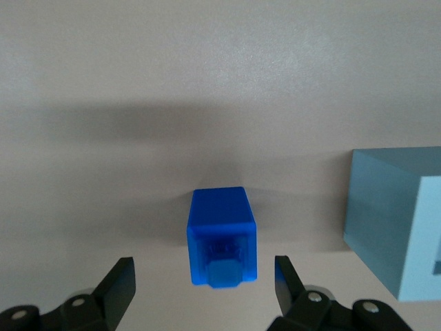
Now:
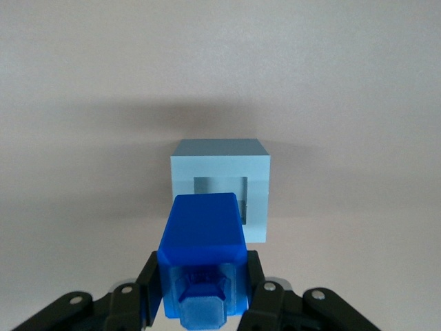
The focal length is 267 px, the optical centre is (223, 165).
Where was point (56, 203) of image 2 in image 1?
[176, 242]
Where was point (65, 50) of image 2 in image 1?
[213, 31]
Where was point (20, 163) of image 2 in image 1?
[133, 189]
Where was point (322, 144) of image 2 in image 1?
out of view
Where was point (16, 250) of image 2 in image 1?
hidden
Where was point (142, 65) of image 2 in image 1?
[315, 52]
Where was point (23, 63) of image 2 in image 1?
[152, 51]
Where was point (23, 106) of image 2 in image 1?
[146, 111]
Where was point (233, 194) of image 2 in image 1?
moved
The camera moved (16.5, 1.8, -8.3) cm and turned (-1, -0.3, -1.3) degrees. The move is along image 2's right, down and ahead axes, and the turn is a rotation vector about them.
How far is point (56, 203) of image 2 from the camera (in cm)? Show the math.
Match in image 1: (176, 242)
Lens distortion: small
With the camera's turn undone = (176, 242) rotated by (1, 0.3, 1.3) degrees = (176, 236)
Parallax in x = 176 − 56 = 120 px
Pixels from centre = 176 − 223 = -47 px
Depth = (focal length × move right − pixels from centre × move ahead) / parallax = (267 × 16.5 − (-47) × (-8.3)) / 120 = (4405.5 − 390.1) / 120 = 4015.4 / 120 = 33.5 cm
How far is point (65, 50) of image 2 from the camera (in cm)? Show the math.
Match in image 1: (213, 31)
Lens distortion: small
With the camera's turn undone = (213, 31) rotated by (1, 0.3, 1.3) degrees = (217, 25)
Parallax in x = 217 − 65 = 152 px
Pixels from centre = 217 − 223 = -6 px
Depth = (focal length × move right − pixels from centre × move ahead) / parallax = (267 × 16.5 − (-6) × (-8.3)) / 152 = (4405.5 − 49.8) / 152 = 4355.7 / 152 = 28.7 cm
